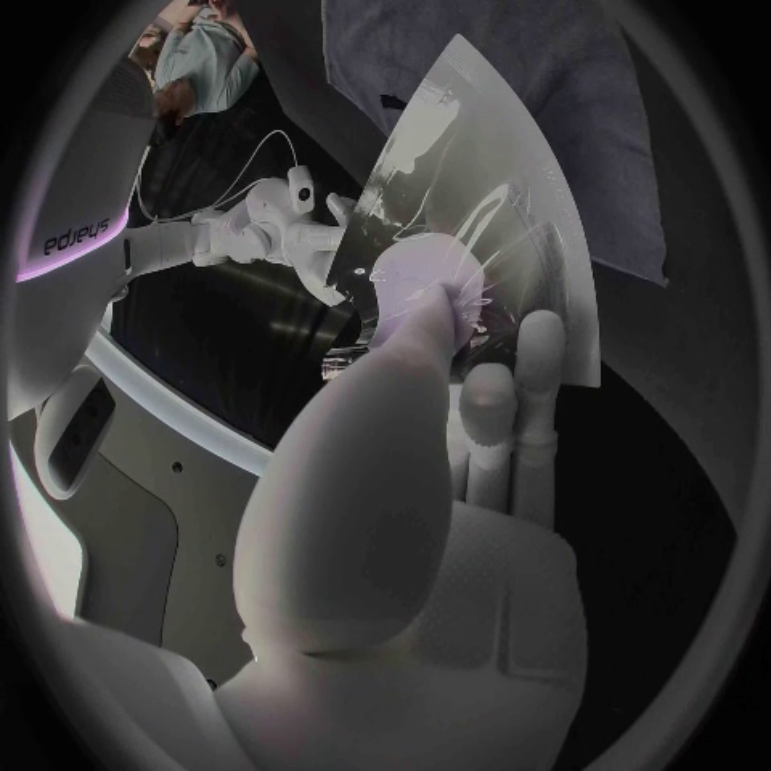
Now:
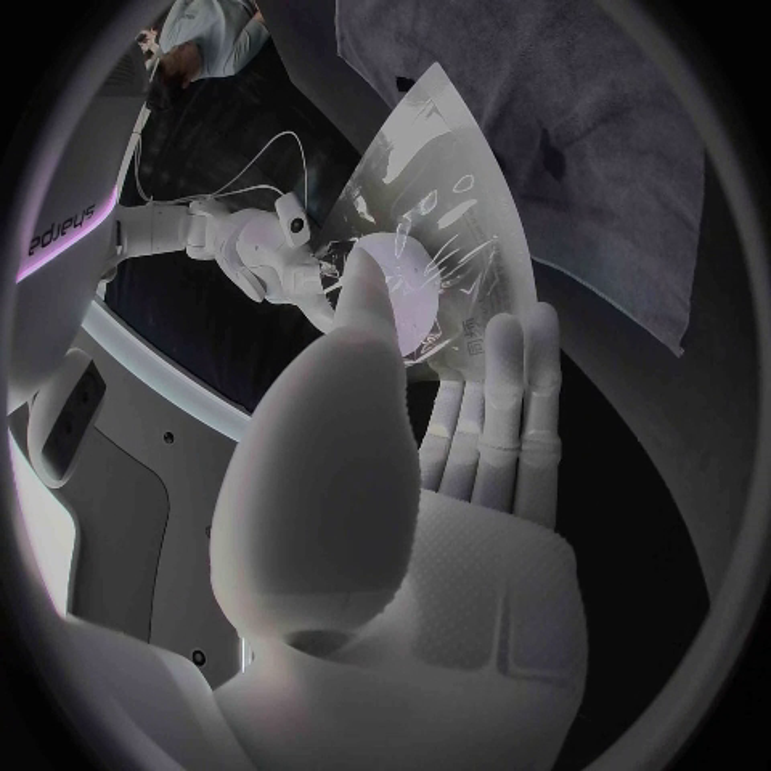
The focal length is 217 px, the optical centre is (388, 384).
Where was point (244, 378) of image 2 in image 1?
[251, 408]
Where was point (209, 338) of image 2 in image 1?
[215, 368]
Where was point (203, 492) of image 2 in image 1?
[212, 521]
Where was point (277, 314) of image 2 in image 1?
[281, 341]
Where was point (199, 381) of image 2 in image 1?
[207, 412]
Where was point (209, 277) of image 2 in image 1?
[214, 308]
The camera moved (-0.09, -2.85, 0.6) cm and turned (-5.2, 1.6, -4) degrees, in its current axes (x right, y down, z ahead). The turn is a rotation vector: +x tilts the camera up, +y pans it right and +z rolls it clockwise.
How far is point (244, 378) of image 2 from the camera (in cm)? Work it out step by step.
In image 1: (251, 408)
Lens distortion: too large to triangulate
Depth ~ 138.1 cm
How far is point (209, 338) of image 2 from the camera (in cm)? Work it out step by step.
In image 1: (215, 368)
Lens distortion: too large to triangulate
Depth ~ 117.7 cm
